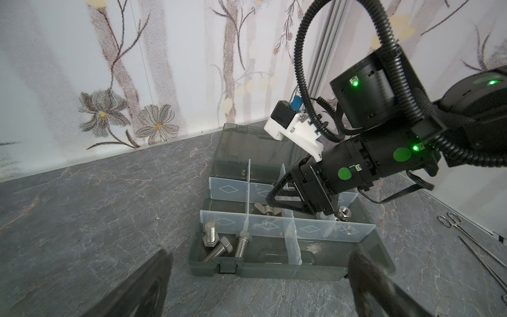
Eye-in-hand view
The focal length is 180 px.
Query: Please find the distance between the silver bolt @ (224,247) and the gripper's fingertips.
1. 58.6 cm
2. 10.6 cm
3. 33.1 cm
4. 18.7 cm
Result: 4
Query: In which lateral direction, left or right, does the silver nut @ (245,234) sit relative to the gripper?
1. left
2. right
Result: 1
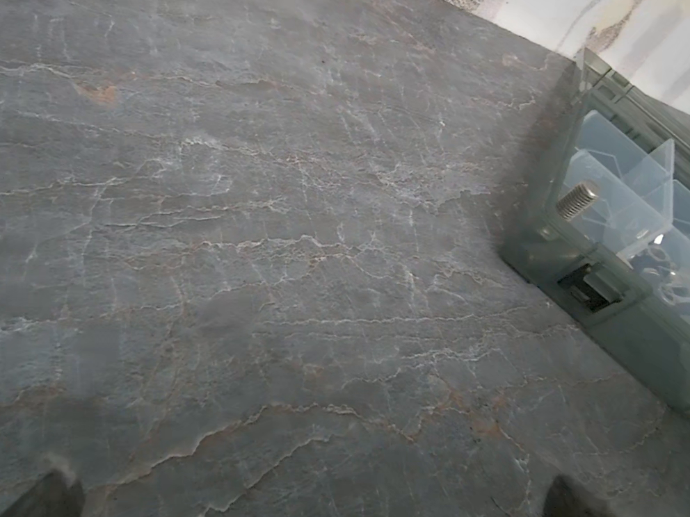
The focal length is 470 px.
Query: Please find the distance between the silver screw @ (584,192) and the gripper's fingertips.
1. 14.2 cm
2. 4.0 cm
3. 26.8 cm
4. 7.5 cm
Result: 3
